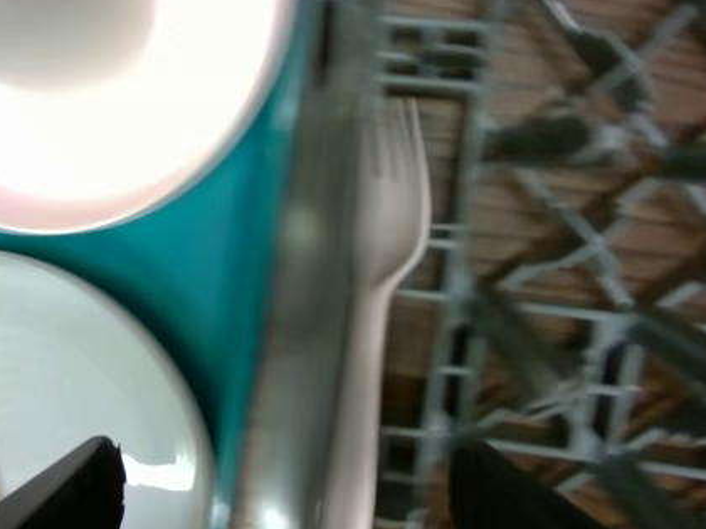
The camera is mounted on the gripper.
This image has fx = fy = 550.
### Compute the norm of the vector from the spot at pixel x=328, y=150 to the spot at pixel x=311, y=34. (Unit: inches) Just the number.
1.6

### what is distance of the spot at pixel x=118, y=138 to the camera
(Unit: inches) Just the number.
8.0

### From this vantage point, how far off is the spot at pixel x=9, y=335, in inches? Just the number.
8.6

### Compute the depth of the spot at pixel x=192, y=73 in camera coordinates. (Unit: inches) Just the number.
7.8

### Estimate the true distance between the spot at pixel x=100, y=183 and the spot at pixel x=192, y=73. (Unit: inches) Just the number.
2.2

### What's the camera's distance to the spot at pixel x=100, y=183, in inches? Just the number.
7.9

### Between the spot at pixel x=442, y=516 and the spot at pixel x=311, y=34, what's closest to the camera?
spot at pixel x=311, y=34

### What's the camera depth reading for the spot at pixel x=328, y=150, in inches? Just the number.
7.8

